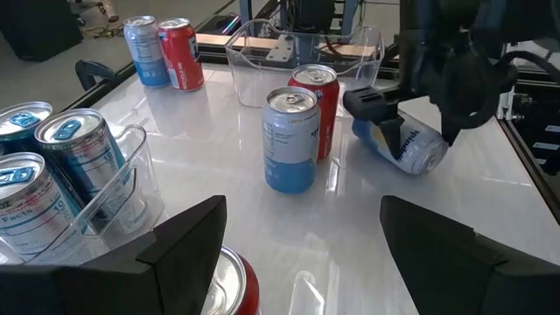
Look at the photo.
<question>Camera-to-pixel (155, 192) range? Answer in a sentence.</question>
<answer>From the lens, pixel (155, 192) is about 34.0 centimetres away.</answer>
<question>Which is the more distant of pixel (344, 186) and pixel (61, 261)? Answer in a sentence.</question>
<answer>Depth comparison of pixel (344, 186) and pixel (61, 261): the farther is pixel (344, 186).</answer>
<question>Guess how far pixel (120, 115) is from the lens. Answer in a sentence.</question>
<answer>The estimated depth of pixel (120, 115) from the camera is 51.3 centimetres.</answer>
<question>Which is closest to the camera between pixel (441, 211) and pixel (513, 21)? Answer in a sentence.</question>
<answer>Looking at pixel (441, 211) and pixel (513, 21), the camera sits closer to pixel (513, 21).</answer>
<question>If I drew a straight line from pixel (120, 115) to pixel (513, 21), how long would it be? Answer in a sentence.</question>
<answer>The distance of pixel (120, 115) from pixel (513, 21) is about 55.8 centimetres.</answer>
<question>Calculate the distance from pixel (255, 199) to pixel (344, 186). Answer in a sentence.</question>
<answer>From pixel (255, 199) to pixel (344, 186) it is 12.1 centimetres.</answer>
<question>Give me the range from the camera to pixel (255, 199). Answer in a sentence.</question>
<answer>The distance between the lens and pixel (255, 199) is 36.8 centimetres.</answer>
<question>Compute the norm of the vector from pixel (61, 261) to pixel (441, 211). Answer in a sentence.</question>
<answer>Pixel (441, 211) lies at a distance from pixel (61, 261) of about 39.8 centimetres.</answer>
